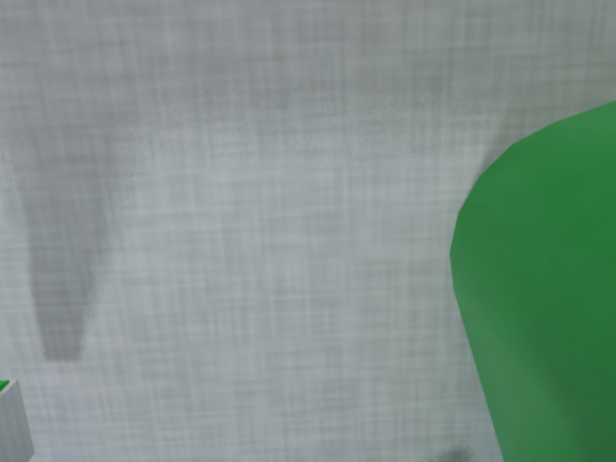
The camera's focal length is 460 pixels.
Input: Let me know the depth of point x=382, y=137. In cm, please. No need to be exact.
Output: 8 centimeters
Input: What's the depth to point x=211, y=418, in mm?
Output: 93 millimeters
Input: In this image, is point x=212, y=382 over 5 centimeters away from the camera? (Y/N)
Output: Y
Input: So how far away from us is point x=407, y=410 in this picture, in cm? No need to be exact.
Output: 9 centimeters
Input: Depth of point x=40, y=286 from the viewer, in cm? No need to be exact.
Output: 8 centimeters
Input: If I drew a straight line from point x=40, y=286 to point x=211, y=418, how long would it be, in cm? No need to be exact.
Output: 4 centimeters
